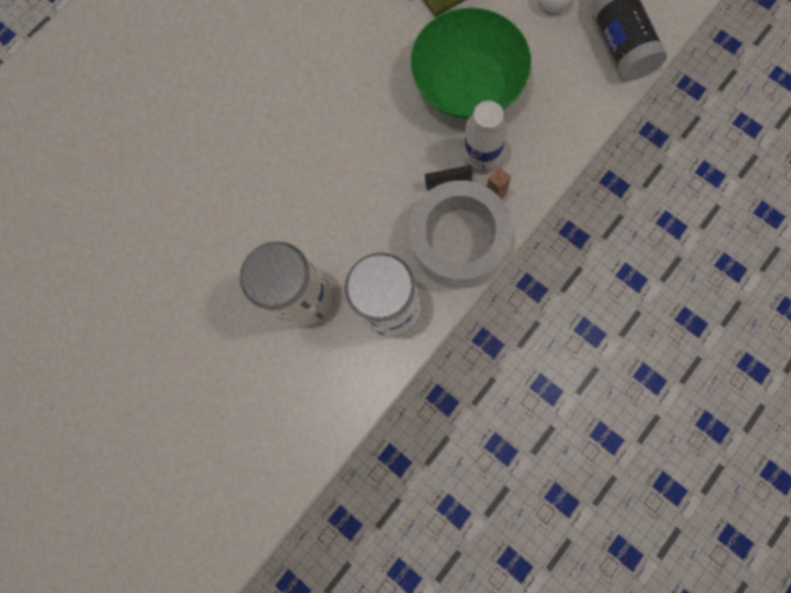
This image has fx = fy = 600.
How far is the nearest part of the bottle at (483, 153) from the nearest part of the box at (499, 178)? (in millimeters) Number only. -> 17
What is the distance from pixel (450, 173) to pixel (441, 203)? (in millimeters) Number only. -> 41
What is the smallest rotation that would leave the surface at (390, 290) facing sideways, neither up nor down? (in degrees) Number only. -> 90
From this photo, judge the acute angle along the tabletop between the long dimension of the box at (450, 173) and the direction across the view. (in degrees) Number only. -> 11
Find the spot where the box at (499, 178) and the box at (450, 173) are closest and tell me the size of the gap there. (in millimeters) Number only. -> 23
